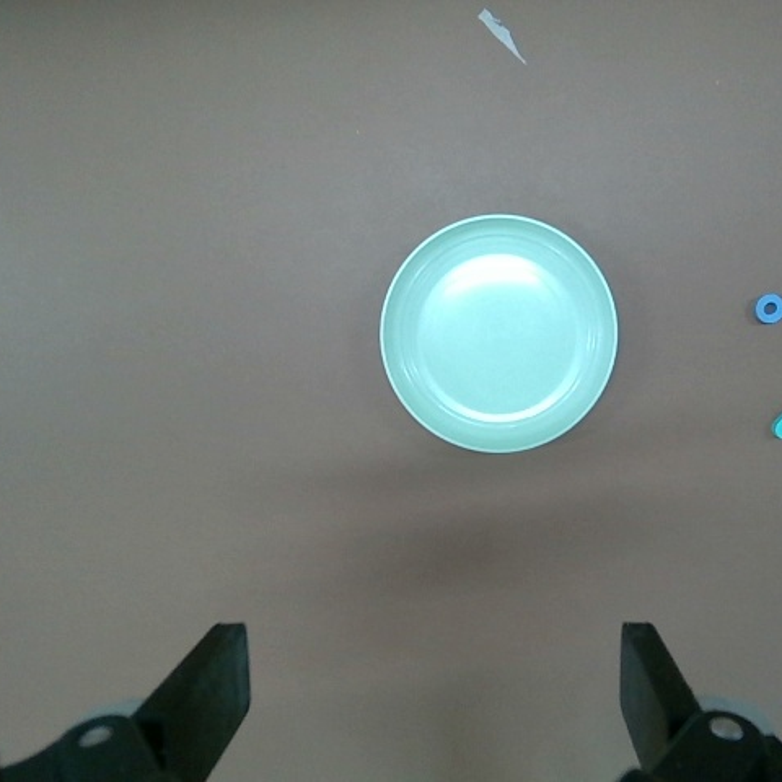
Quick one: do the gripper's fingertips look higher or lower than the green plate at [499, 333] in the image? In the image, the gripper's fingertips appear lower than the green plate at [499, 333].
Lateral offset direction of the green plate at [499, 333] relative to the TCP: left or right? That's right.
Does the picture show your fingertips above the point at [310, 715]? Yes.
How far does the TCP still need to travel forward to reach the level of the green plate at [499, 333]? The green plate at [499, 333] is 39.0 centimeters ahead.
